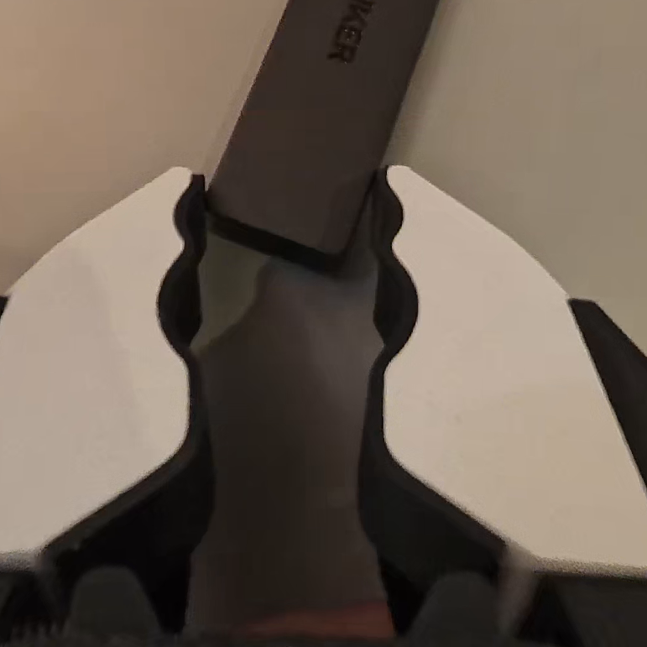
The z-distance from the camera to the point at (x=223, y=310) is 0.15 m.
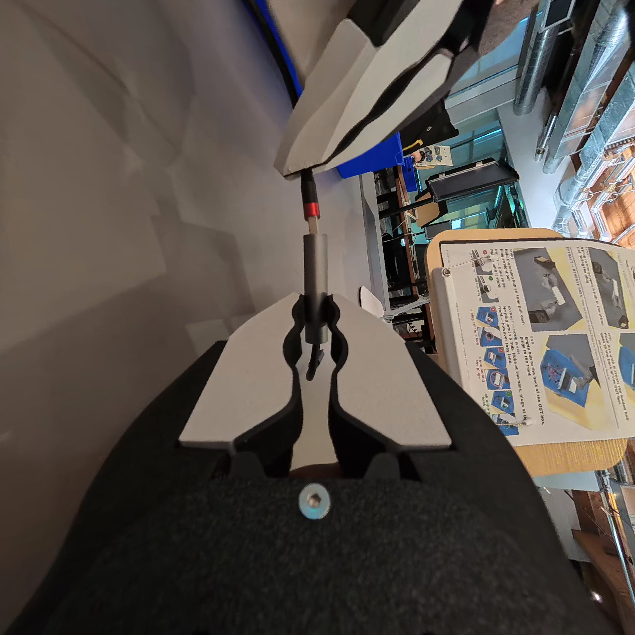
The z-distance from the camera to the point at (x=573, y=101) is 3.41 m.
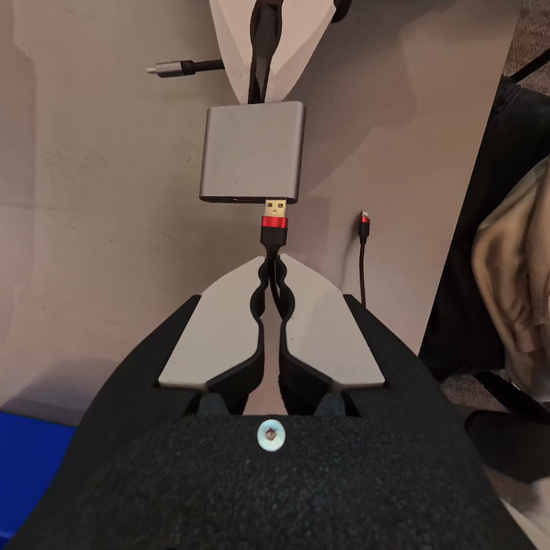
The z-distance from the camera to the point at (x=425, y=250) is 0.23 m.
